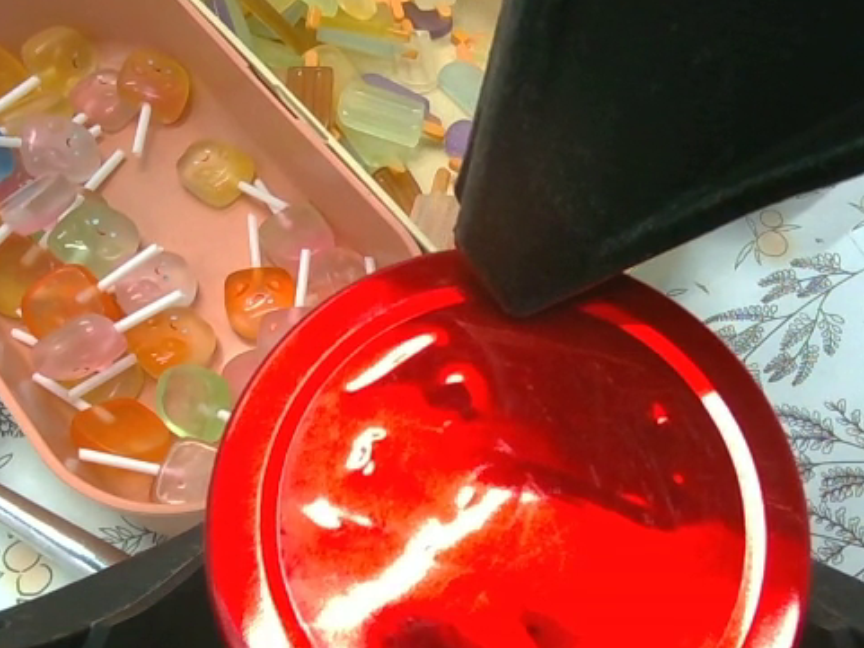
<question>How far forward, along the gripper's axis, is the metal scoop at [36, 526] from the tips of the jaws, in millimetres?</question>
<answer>6 millimetres</answer>
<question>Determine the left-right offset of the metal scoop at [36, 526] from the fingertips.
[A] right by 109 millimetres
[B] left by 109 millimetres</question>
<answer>B</answer>
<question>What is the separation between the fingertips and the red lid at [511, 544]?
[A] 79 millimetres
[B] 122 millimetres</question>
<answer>A</answer>
